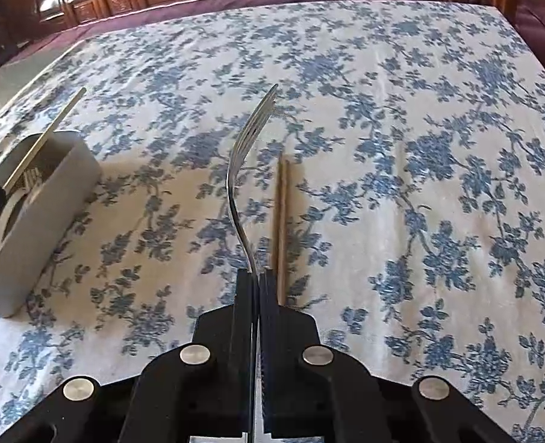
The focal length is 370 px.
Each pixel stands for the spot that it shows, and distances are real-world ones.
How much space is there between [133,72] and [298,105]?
0.328 meters

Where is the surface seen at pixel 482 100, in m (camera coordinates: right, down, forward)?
(0.238, -0.131, 0.353)

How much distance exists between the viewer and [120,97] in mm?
497

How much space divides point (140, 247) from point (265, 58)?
0.336 metres

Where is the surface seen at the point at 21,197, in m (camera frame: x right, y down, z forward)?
(-0.296, -0.023, 0.368)

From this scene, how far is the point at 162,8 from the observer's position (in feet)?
4.056

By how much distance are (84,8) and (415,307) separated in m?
1.868

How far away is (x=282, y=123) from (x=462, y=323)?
26.5 centimetres

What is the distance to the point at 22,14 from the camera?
148.5cm

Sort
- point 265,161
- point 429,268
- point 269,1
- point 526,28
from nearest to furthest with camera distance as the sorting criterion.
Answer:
point 429,268, point 265,161, point 526,28, point 269,1

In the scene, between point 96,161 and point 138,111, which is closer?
point 96,161

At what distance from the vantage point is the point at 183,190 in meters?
0.342

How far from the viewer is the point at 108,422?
68 millimetres

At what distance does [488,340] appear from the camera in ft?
0.662

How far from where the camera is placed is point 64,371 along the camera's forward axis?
0.771 ft

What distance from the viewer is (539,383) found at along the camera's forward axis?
6.80 inches

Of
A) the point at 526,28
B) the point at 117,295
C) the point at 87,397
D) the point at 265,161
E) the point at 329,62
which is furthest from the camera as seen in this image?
the point at 526,28

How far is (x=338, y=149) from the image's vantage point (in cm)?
34.1

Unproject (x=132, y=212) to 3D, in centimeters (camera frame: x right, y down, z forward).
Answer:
(-13.2, -0.7, 33.4)

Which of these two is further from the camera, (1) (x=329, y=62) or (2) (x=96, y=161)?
(1) (x=329, y=62)

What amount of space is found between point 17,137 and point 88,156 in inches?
11.16

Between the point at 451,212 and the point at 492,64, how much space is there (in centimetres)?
28.5

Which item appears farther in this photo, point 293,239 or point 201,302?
point 293,239
